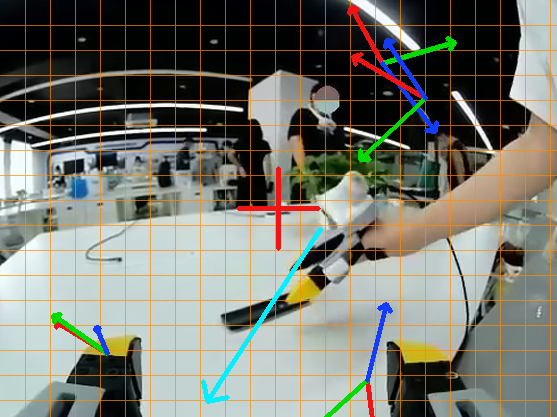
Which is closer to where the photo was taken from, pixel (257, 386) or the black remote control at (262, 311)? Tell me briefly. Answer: Pixel (257, 386), I think.
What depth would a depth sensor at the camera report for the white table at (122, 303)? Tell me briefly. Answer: 33.3 cm or so.
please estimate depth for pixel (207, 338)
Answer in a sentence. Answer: That's 28.0 cm.
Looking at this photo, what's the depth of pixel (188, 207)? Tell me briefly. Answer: 263.9 cm.
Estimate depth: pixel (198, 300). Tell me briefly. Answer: About 37.7 cm from the camera.
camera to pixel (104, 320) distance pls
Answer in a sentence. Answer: Its depth is about 27.5 cm.
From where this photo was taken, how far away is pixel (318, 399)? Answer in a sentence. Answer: It's 18.6 cm away.
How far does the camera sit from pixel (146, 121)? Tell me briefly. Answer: About 444.0 cm from the camera.
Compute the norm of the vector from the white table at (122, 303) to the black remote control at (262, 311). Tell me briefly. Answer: Looks like 25.3 cm.
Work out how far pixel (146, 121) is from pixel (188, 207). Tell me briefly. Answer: ~322.3 cm
